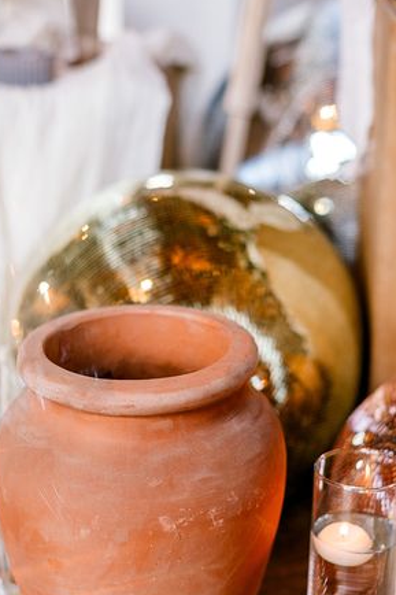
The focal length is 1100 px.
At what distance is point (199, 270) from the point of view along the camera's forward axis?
1148mm

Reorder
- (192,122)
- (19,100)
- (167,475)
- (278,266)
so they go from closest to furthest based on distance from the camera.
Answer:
1. (167,475)
2. (278,266)
3. (19,100)
4. (192,122)

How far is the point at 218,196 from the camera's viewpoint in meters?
1.23

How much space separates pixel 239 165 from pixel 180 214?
633mm

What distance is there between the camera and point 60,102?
1.89 metres

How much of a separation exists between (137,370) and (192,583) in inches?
8.5

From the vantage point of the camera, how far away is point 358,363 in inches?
49.3

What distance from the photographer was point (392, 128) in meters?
1.17

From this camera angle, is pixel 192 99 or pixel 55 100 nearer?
pixel 55 100

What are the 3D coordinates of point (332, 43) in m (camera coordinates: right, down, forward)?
(0.25, -0.48, 2.09)

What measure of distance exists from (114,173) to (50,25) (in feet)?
1.33

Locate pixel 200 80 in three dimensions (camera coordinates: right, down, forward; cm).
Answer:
(1, -59, 300)

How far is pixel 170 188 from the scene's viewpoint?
4.06 feet

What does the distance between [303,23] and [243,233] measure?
1.28 metres

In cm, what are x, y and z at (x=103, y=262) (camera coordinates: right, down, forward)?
(-10, -4, 117)

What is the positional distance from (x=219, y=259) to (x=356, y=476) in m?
0.33

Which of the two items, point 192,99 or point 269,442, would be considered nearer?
point 269,442

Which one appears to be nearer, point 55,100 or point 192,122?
point 55,100

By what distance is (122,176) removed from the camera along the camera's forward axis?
6.56ft

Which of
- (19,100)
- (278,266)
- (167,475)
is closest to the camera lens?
(167,475)

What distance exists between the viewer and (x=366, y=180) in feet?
4.54

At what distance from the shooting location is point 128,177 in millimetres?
2001

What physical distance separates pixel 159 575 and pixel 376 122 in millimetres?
650
